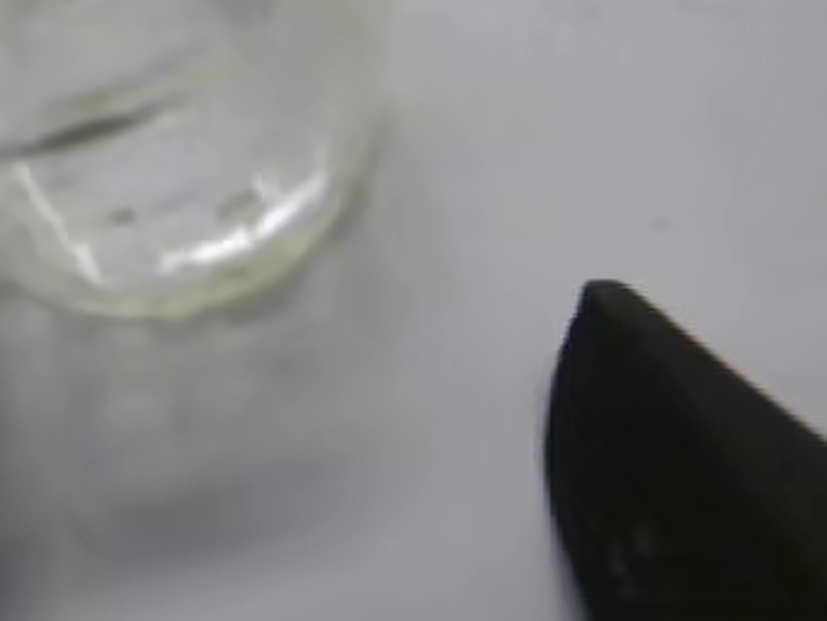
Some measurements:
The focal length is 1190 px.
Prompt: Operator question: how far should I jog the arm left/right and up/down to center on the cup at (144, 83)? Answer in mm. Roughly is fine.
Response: left 12; up 24

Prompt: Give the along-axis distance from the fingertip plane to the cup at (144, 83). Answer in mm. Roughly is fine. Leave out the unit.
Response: 29

